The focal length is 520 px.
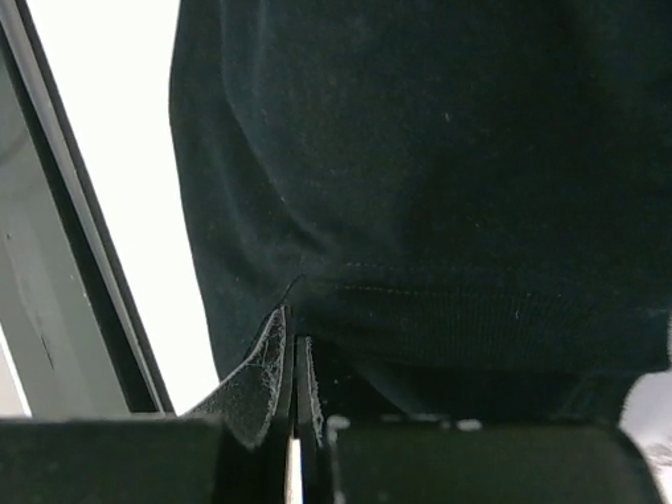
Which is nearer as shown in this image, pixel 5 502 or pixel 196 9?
pixel 5 502

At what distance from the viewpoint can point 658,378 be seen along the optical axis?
0.147 m

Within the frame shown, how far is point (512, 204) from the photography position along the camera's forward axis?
0.373 ft

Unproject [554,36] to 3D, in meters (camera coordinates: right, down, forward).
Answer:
(0.045, -0.045, 0.109)

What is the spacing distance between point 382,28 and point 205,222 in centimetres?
11.0

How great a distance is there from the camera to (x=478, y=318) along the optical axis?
0.375ft

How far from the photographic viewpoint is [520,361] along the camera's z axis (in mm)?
117

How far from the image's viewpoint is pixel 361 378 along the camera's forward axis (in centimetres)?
9.5

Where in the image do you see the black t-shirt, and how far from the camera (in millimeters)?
[453, 134], 112 millimeters

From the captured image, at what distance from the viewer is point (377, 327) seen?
12.3 centimetres

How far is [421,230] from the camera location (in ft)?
0.384

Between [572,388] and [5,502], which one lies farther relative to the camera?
[572,388]

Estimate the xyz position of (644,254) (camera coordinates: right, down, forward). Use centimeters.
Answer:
(6.4, 0.1, 11.1)

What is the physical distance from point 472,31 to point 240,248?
0.342 ft

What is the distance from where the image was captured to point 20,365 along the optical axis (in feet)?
1.141

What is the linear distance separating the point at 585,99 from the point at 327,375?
78 millimetres

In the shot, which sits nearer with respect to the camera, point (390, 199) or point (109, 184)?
point (390, 199)

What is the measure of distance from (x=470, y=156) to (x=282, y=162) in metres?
0.050
